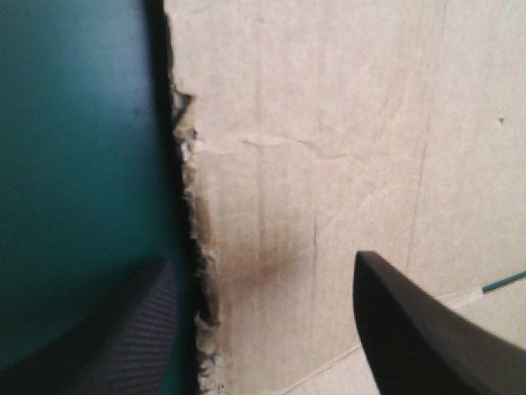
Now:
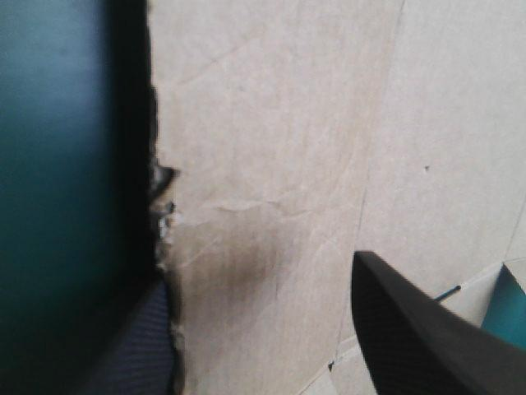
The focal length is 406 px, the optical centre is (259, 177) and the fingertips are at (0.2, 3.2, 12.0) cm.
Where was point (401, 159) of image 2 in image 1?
[468, 108]
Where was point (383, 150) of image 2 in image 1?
[445, 97]
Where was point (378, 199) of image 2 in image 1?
[442, 153]
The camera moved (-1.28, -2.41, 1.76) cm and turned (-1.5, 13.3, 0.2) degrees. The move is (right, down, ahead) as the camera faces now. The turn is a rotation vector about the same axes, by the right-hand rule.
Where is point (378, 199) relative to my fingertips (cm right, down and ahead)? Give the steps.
Match in image 1: (442, 153)
Lens distortion: small
Corrected for the turn = (442, 153) rotated by (1.5, -13.3, -0.2) degrees = (338, 144)
Shift in y = 144 - 199 = -55 px
Pixels from centre = 144 - 177 = -33 px
Depth = (focal length · move down - pixels from centre · move ahead) / shift = (406 · (-2.41) - (-33) · 1.76) / (-55) = (-978.46 - (-58.08)) / (-55) = -920.38 / (-55) = 16.7 cm
Right of the camera = (x - centre x) · depth / focal length = (378 - 259) · 16.7 / 406 = 4.9 cm
Down from the camera = (y - centre y) · depth / focal length = (199 - 177) · 16.7 / 406 = 0.9 cm
From the fingertips = (right, down, depth) - fingertips = (4.9, 0.9, 16.7) - (0.2, 3.2, 12.0) = (4.7, -2.3, 4.7) cm
Would closing now pinch that exact spot? no
